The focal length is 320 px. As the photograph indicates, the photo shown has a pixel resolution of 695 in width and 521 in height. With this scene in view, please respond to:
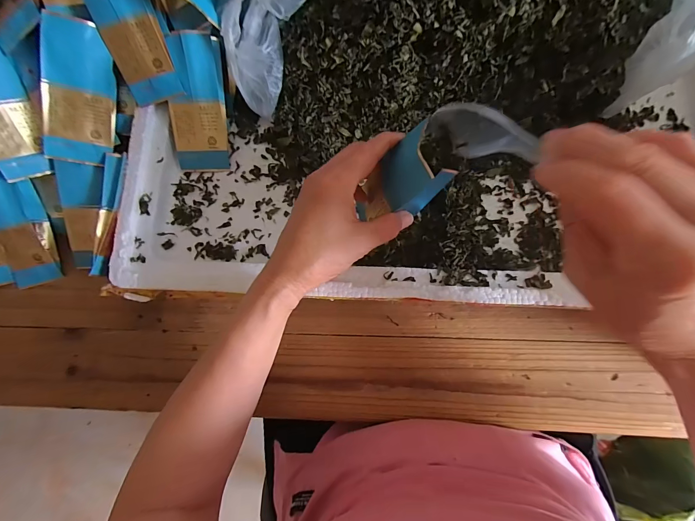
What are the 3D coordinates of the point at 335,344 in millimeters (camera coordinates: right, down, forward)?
(-12, 87, 329)

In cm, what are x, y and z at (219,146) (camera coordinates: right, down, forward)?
(-13.7, -12.2, 34.9)

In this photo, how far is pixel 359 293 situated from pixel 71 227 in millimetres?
325

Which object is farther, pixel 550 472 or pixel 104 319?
pixel 104 319

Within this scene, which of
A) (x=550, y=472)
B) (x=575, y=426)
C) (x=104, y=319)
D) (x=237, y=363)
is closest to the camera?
(x=237, y=363)

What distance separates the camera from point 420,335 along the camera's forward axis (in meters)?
0.333

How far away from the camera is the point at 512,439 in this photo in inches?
11.45

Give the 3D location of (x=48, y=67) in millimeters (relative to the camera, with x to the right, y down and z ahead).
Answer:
(-278, -179, 305)

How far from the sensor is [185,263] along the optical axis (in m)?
0.335

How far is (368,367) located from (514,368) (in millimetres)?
147

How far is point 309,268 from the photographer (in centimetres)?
23.1

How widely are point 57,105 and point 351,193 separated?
31.1 cm

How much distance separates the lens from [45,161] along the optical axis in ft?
1.150

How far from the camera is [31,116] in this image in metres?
0.332

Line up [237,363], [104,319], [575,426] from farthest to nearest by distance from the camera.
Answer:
[104,319], [575,426], [237,363]

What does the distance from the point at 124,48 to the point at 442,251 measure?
14.14 inches

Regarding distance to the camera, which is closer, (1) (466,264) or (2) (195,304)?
(1) (466,264)

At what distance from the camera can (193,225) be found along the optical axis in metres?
0.347

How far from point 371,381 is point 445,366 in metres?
0.078

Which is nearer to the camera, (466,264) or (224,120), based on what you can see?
(466,264)

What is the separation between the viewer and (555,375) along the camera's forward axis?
1.038 feet

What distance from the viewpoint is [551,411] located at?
0.315m

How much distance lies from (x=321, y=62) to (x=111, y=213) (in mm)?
254
